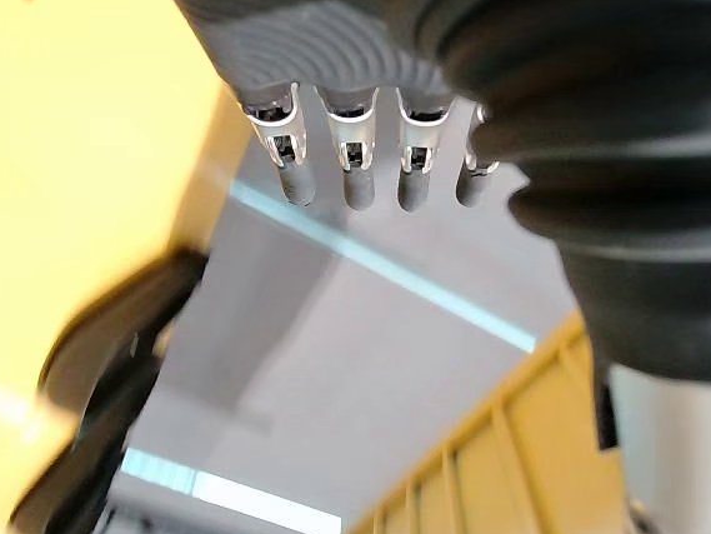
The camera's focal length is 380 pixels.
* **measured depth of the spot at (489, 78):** 61 mm.
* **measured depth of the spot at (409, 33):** 66 mm.
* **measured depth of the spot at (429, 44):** 65 mm.
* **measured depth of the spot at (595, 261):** 57 mm.
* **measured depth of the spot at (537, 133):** 55 mm.
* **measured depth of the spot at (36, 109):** 184 mm.
